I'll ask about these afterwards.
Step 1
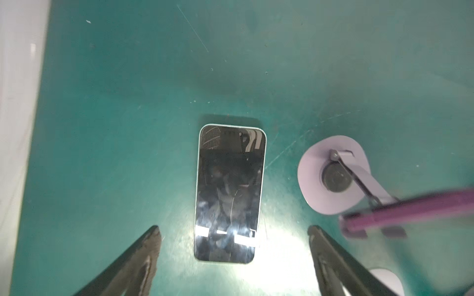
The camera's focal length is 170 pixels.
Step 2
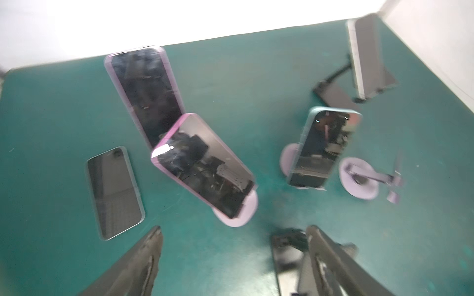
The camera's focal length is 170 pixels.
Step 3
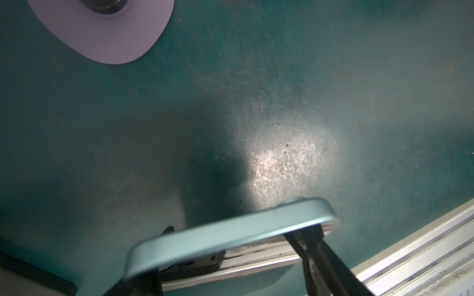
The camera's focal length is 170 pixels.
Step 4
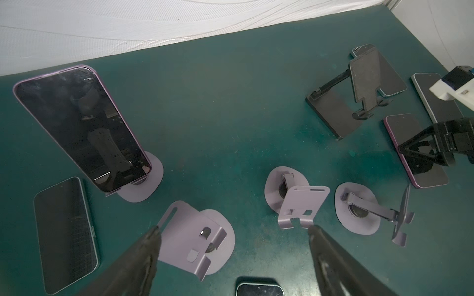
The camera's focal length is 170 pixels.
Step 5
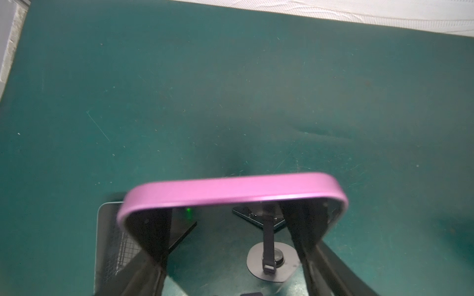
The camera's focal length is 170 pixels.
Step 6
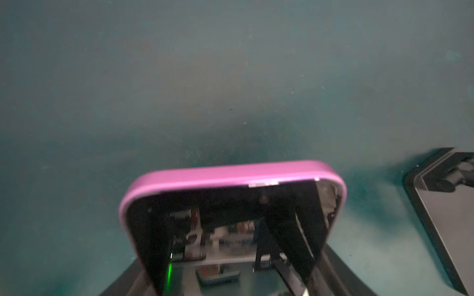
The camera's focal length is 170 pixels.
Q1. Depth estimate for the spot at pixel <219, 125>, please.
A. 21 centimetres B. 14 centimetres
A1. B.

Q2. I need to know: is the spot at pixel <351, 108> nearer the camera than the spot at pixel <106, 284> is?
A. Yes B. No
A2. B.

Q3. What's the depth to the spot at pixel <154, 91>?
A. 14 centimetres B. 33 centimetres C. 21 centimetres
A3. A.

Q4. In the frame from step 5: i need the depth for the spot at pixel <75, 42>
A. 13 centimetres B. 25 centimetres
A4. B.

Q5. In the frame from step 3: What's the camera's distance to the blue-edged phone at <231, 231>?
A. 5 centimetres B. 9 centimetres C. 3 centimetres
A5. A.

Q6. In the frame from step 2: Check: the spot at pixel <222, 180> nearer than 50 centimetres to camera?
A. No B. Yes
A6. B.

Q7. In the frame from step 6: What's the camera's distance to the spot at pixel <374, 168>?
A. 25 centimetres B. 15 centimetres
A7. B.

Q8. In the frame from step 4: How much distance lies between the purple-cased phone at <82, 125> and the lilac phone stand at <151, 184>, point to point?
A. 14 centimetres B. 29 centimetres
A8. A.

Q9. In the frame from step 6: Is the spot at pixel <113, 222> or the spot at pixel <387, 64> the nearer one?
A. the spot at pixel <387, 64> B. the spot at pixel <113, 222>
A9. B.

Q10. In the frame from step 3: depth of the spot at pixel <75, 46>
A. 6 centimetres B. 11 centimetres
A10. B.

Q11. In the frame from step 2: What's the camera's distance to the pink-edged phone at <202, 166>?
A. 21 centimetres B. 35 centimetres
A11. A.

